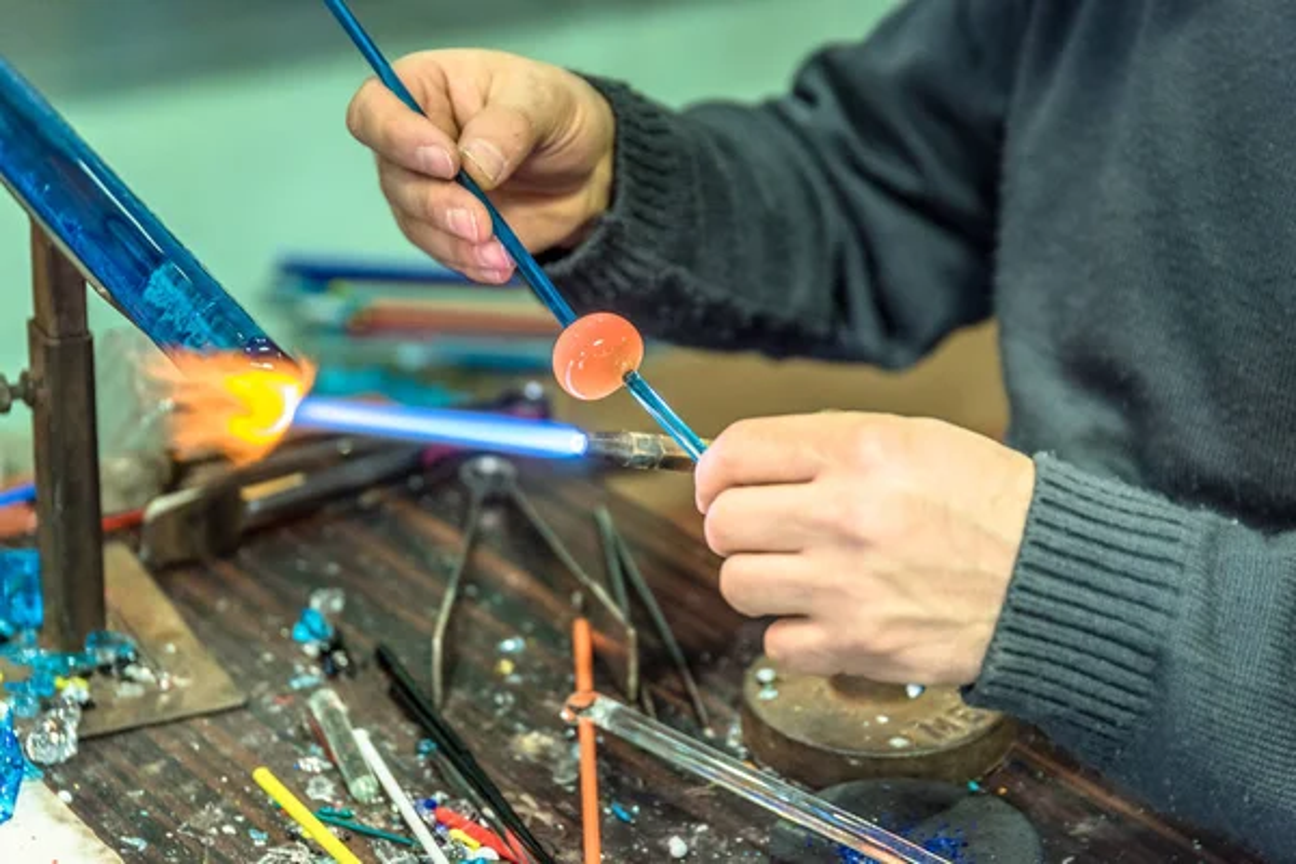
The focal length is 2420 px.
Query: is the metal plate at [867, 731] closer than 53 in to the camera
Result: Yep
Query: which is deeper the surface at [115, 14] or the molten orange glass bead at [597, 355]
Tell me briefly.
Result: Probably the surface at [115, 14].
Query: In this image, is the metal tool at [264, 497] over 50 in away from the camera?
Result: Nope
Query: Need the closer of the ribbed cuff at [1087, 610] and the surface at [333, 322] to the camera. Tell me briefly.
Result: The ribbed cuff at [1087, 610] is closer.
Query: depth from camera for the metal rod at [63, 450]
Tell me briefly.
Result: It's about 32.6 in away.
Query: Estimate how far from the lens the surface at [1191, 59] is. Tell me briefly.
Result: It's roughly 34.9 in from the lens.
